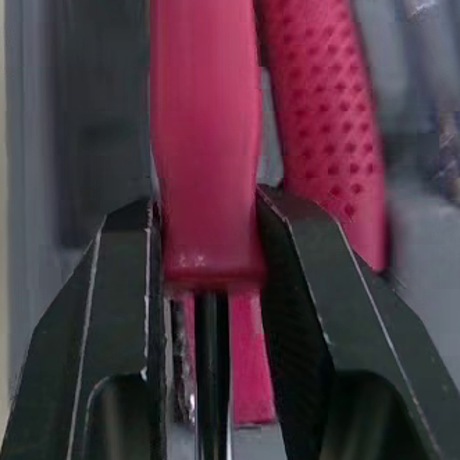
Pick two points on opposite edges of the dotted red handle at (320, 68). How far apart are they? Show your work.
Physical span ≈ 2.2 cm
Edge pixels: (269, 77), (364, 62)
Span in pixels = √((364 − 269)² + (77 − 62)²) = 96 px
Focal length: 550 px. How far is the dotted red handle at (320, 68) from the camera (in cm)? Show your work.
Depth = focal length × physical span ÷ span in pixels = 550 × 2.2 ÷ 96 = 12.6 cm
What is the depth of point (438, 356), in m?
0.06
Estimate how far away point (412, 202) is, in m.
0.12
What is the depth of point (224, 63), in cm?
9.5
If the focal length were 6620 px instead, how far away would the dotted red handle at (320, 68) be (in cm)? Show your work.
Depth = focal length × physical span ÷ span in pixels = 6620 × 2.2 ÷ 96 = 151.7 cm
